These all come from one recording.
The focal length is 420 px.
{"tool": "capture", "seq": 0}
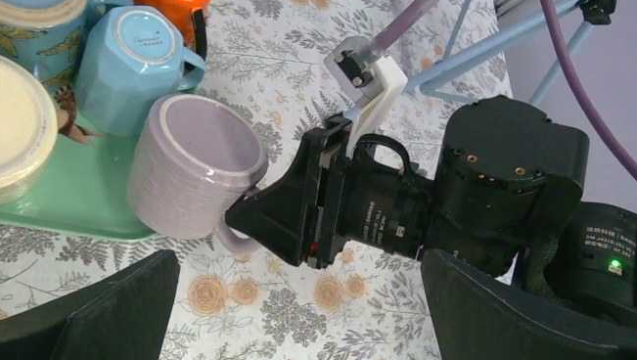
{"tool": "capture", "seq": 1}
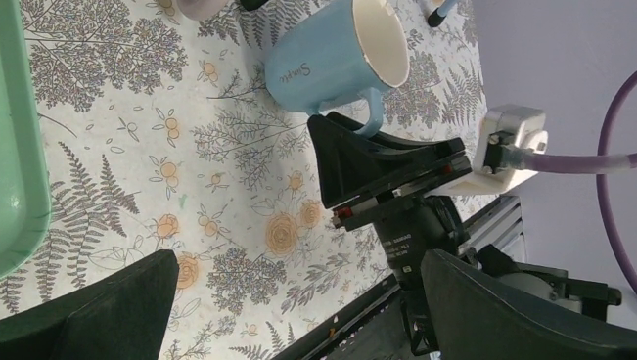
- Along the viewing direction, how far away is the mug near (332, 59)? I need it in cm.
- ~32.6 cm
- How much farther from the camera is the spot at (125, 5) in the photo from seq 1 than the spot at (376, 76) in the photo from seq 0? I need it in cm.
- 5.0 cm
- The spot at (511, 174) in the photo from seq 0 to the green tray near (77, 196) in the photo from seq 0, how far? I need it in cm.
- ~35.0 cm
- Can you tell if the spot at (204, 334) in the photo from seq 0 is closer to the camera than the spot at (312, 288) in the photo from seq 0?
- yes
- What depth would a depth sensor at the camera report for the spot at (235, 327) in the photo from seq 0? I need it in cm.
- ~41.8 cm
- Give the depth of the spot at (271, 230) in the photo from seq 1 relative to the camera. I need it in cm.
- ~39.7 cm
